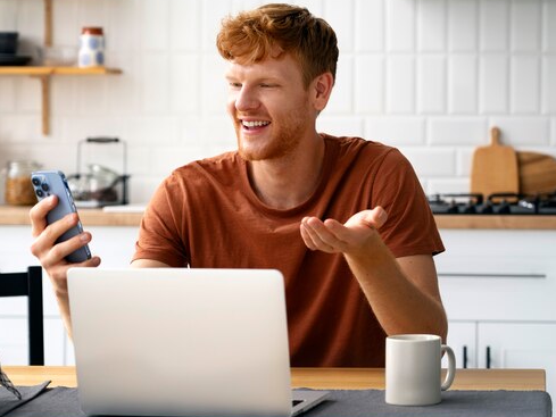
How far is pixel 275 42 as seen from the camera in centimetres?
232

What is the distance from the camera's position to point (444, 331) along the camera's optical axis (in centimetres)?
217

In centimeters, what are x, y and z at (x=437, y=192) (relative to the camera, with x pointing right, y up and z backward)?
(56, 6, -426)

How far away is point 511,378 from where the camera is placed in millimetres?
1862

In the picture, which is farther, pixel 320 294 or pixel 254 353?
pixel 320 294

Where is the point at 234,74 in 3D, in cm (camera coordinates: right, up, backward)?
(-8, 25, -229)

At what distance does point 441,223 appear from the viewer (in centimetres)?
366

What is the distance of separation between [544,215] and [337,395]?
2.15 metres

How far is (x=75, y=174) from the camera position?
4412mm

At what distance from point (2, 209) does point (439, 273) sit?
1505 mm

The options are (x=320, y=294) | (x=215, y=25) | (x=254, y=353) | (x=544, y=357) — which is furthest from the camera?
(x=215, y=25)

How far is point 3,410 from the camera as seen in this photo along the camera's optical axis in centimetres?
166

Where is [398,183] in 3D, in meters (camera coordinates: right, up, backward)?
(0.23, 0.05, -2.33)

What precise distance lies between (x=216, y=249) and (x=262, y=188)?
0.16 metres

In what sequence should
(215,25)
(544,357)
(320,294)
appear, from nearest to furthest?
(320,294) < (544,357) < (215,25)

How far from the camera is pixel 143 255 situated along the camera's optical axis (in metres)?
2.35

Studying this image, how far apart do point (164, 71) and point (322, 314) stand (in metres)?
2.27

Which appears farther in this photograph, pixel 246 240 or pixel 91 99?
pixel 91 99

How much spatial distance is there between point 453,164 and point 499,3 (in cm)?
58

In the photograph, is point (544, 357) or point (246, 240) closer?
point (246, 240)

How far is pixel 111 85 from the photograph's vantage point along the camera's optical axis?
441cm

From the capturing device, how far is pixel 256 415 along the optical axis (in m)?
1.57

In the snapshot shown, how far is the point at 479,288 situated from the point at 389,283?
67.6 inches
